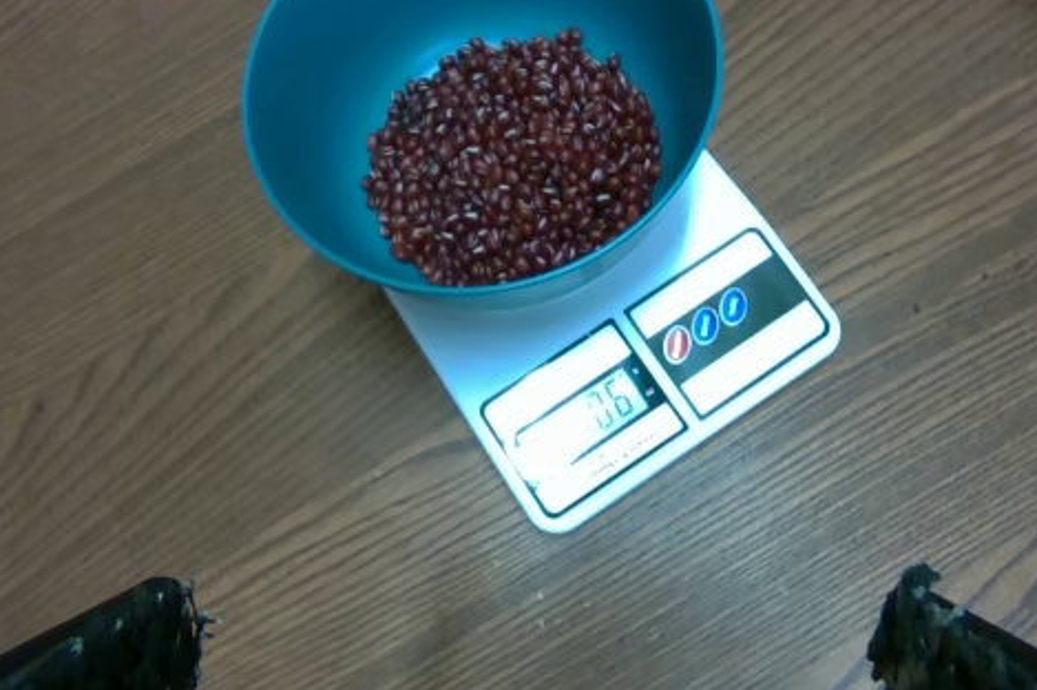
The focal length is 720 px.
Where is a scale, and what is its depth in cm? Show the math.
Position in the image: (595, 377)
Edge pixels: (468, 418), (768, 227)
Size in the image = sqrt((768 - 468)^2 + (418 - 227)^2) = 356 px
Physical size ≈ 15.1 cm
Depth = focal length * physical size / size in the image = 720 * 15.1 / 356 = 30.5 cm
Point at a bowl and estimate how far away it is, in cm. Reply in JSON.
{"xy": [363, 25], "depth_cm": 29.5}
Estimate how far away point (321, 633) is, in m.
0.302
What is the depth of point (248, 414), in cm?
33.2
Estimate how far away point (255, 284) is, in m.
0.349
